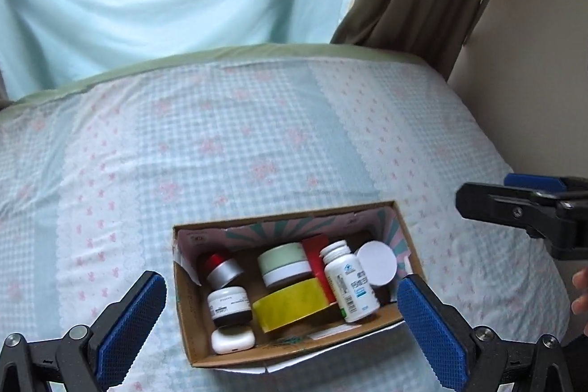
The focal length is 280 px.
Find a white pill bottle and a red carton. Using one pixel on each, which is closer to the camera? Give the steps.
White pill bottle: at (350, 283), depth ≈ 33.2 cm
Red carton: at (316, 249), depth ≈ 39.8 cm
Depths: 33.2 < 39.8
Closer to the camera: white pill bottle
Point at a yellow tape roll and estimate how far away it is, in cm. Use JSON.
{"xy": [289, 309], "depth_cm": 30.4}
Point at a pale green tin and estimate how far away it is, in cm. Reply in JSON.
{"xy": [283, 260], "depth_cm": 35.6}
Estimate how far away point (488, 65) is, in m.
0.709
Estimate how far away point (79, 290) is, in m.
0.338
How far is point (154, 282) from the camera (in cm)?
10.6
